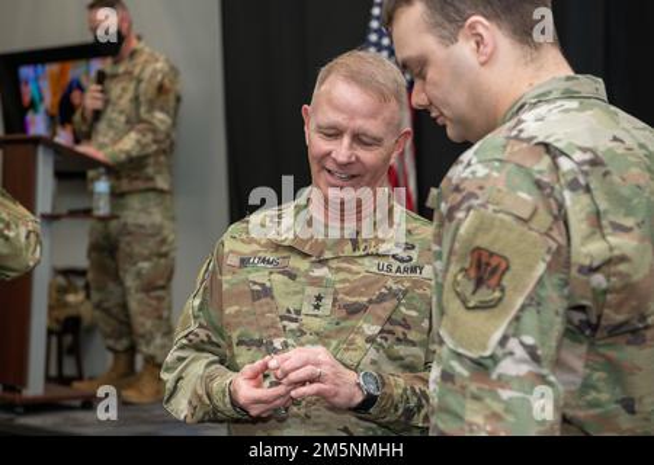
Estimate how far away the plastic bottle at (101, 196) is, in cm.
527.3
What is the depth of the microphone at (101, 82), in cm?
553.1
